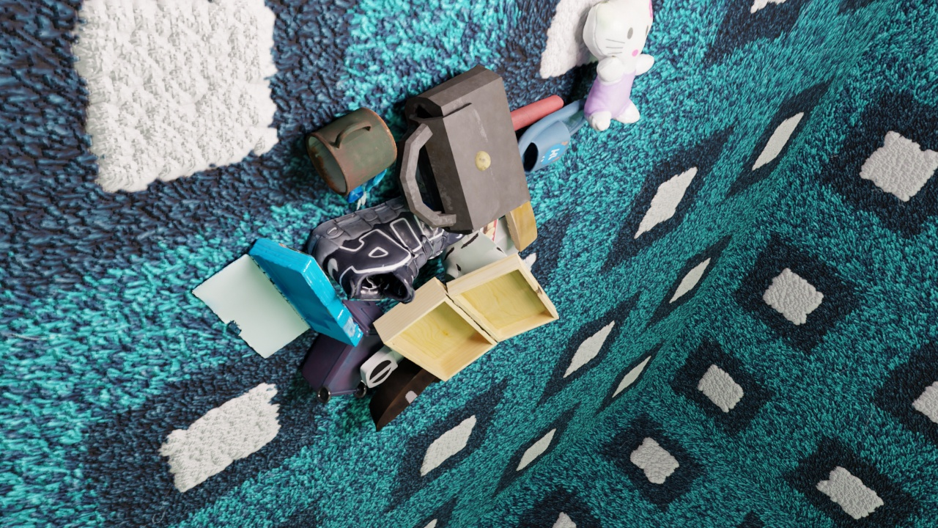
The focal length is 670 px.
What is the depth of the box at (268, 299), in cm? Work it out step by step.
Edge pixels: (260, 238), (349, 345)
True size: about 19.8 cm
Apparent size = sqrt((349 - 260)^2 + (345 - 238)^2) = 139 px
Distance from the camera = focal length * true size / apparent size = 670 * 19.8 / 139 = 95.4 cm
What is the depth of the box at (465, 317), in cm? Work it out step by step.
Edge pixels: (388, 347), (529, 269)
True size: about 27.0 cm
Apparent size = sqrt((529 - 388)^2 + (347 - 269)^2) = 161 px
Distance from the camera = focal length * true size / apparent size = 670 * 27.0 / 161 = 112.4 cm
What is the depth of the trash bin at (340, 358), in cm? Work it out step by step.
Edge pixels: (362, 300), (323, 402)
True size: about 18.2 cm
Apparent size = sqrt((362 - 323)^2 + (402 - 300)^2) = 109 px
Distance from the camera = focal length * true size / apparent size = 670 * 18.2 / 109 = 111.9 cm
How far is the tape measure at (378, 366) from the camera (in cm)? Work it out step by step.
Edge pixels: (394, 350), (363, 383)
True size: about 7.6 cm
Apparent size = sqrt((394 - 363)^2 + (383 - 350)^2) = 45 px
Distance from the camera = focal length * true size / apparent size = 670 * 7.6 / 45 = 113.2 cm
